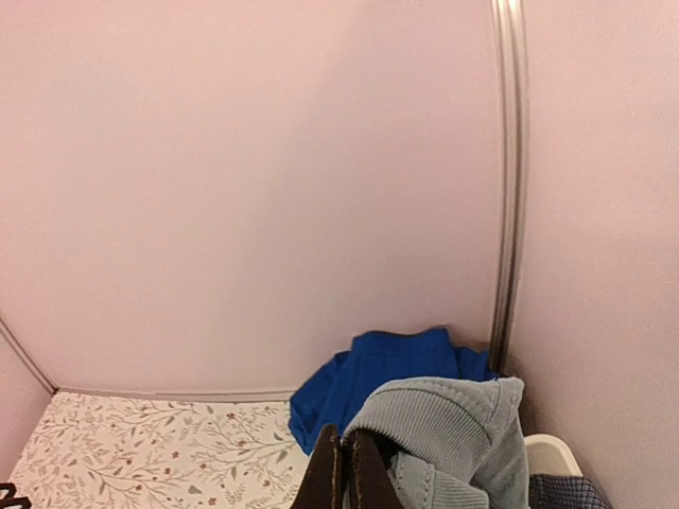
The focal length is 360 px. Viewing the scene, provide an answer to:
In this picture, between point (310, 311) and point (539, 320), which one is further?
point (310, 311)

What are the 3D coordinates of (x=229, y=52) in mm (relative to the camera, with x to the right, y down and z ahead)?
(-142, -255, 398)

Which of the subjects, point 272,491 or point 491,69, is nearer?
point 491,69

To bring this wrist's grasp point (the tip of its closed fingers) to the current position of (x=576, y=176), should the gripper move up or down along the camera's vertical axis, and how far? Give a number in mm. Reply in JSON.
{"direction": "up", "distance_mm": 134}

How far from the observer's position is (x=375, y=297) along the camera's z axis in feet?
1.944

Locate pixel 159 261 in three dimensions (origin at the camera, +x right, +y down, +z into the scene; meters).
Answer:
(-0.308, 0.015, 0.562)

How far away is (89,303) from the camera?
61.9 cm

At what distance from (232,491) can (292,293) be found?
0.377 m

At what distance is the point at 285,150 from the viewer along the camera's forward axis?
1.533 feet

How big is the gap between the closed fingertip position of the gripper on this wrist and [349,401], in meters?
0.479

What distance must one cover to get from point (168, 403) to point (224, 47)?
0.732 m

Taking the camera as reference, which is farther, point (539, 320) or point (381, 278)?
point (381, 278)

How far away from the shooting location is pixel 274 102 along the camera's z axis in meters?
0.434

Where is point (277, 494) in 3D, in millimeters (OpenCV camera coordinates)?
(-109, 411, 514)

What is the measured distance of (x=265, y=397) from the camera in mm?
708

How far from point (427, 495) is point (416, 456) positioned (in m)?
0.011

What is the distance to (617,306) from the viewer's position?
27.6cm

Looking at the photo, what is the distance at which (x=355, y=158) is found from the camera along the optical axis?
474 mm

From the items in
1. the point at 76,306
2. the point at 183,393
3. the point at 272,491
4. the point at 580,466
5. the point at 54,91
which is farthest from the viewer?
the point at 183,393

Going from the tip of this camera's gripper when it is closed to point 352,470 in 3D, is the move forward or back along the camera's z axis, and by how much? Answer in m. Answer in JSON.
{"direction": "back", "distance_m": 0.022}

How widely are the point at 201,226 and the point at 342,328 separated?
0.295 m

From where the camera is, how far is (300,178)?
489 millimetres

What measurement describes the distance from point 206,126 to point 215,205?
0.118m

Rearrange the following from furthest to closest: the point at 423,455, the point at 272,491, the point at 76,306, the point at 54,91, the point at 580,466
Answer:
the point at 76,306
the point at 272,491
the point at 54,91
the point at 580,466
the point at 423,455

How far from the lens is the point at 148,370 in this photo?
712 millimetres

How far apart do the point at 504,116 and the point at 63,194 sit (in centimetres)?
71.0

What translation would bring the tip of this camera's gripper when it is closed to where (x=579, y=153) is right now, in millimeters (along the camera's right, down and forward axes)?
(246, -156, 217)
